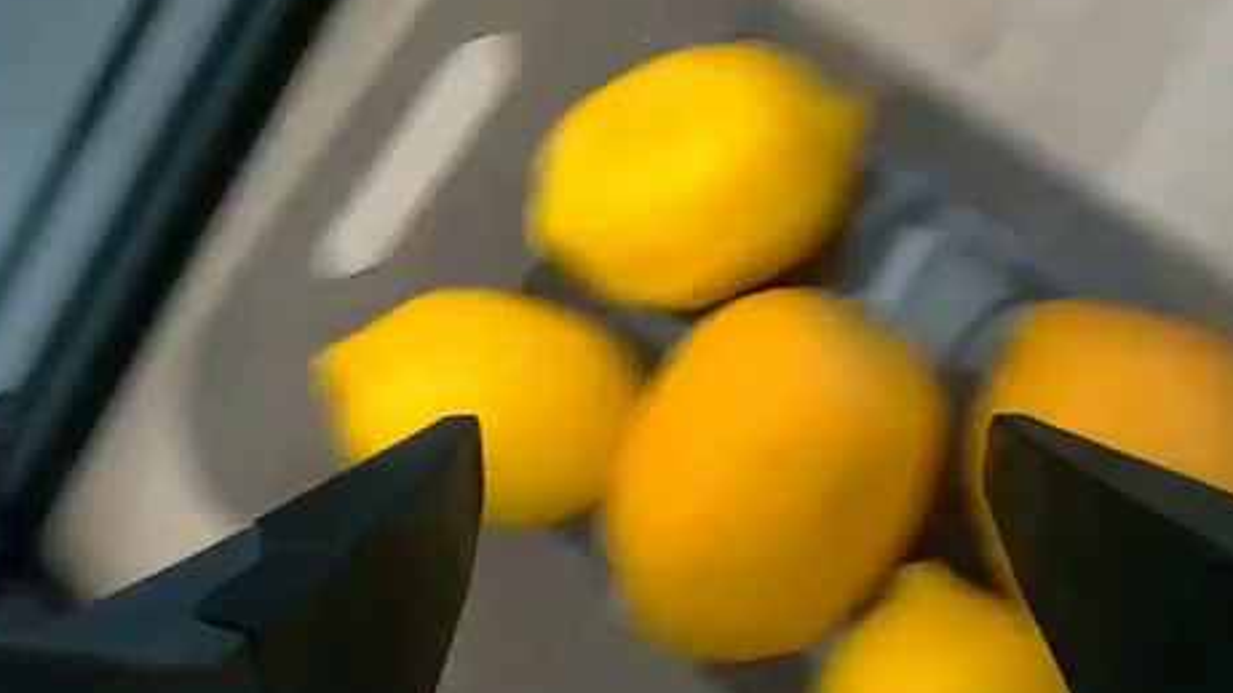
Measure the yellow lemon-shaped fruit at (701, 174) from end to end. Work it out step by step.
True size ≈ 5.9 cm
Opposite edges: (547, 143), (845, 203)
Size in the image = √((845 - 547)² + (203 - 143)²) = 304 px
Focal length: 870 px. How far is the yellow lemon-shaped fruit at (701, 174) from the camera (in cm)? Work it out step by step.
Distance = focal length · true size / size in the image = 870 · 5.9 / 304 = 16.9 cm
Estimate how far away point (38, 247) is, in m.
1.453
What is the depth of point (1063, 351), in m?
0.143
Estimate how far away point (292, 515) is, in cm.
7.7
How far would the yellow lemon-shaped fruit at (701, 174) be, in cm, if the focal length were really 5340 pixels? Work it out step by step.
Distance = focal length · true size / size in the image = 5340 · 5.9 / 304 = 103.6 cm
